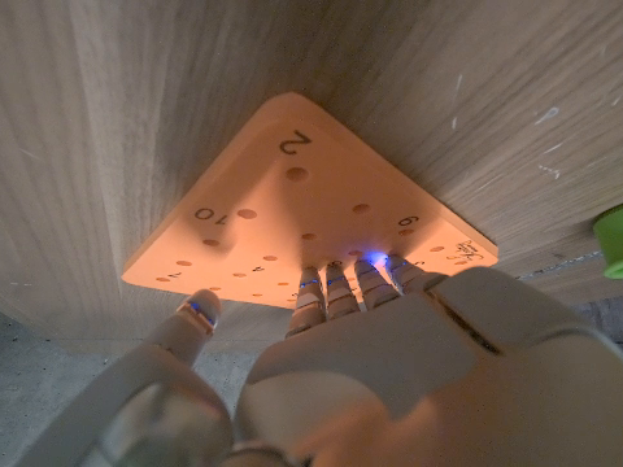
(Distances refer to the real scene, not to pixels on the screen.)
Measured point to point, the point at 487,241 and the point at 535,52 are 4.1 inches apart.
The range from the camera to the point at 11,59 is 3.2 inches.
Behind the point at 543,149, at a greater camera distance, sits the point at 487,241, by 2.1 inches.
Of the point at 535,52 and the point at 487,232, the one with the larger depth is the point at 487,232.
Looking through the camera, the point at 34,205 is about 5.4 inches away.
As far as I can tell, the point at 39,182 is 4.8 inches from the camera.
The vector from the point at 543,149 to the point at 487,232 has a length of 2.4 inches.
